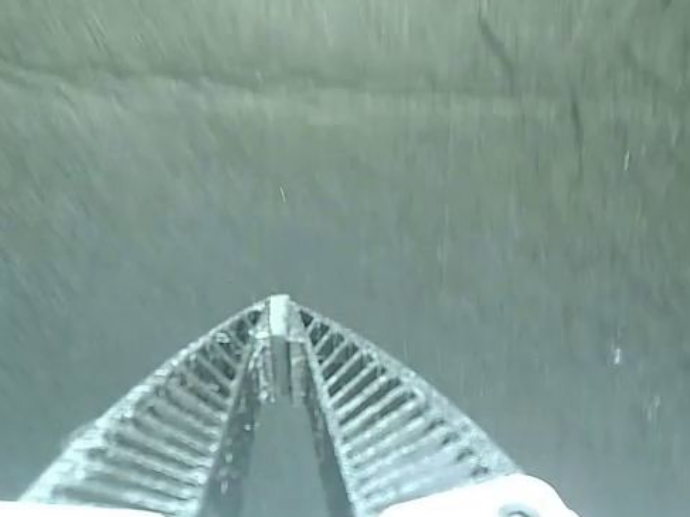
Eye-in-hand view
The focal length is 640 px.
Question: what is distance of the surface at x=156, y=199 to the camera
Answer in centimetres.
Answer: The surface at x=156, y=199 sits about 28.9 centimetres away.

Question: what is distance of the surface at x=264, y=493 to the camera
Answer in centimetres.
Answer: The surface at x=264, y=493 sits about 28.5 centimetres away.

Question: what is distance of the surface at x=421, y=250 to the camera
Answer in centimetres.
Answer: The surface at x=421, y=250 sits about 28.0 centimetres away.

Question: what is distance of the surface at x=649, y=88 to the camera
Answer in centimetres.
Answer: The surface at x=649, y=88 sits about 26.9 centimetres away.

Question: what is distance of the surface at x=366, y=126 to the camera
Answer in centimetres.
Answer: The surface at x=366, y=126 sits about 28.2 centimetres away.

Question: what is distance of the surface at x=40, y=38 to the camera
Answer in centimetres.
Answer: The surface at x=40, y=38 sits about 29.1 centimetres away.

